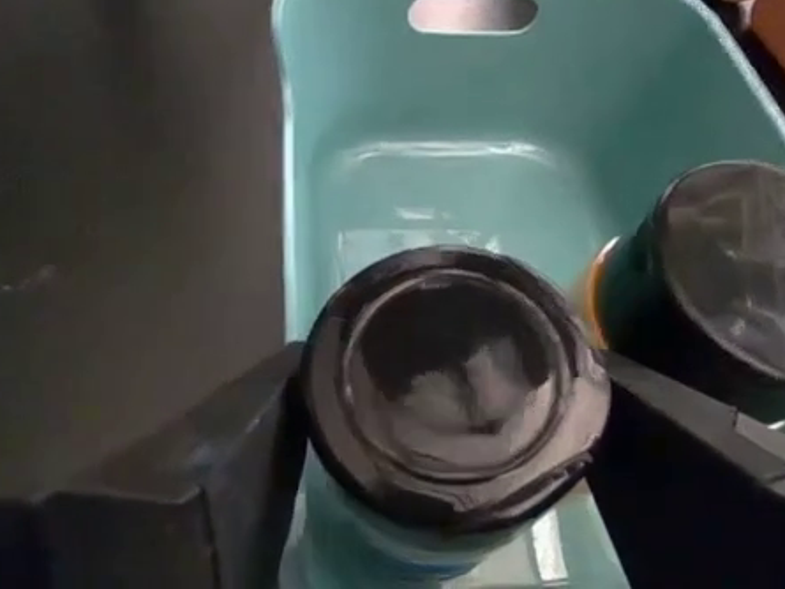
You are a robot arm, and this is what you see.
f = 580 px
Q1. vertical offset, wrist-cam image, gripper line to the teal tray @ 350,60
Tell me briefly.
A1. The teal tray @ 350,60 is 5.4 centimetres up.

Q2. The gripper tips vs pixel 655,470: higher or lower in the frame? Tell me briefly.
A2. In the frame, the gripper tips appear higher than pixel 655,470.

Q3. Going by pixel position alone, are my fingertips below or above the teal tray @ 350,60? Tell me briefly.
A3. The fingertips appear below the teal tray @ 350,60 in the 2D image.

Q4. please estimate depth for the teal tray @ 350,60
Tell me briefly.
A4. Close to 21.0 centimetres.

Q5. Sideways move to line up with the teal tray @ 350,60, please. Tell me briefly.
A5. Best guess: 2.2 centimetres left.

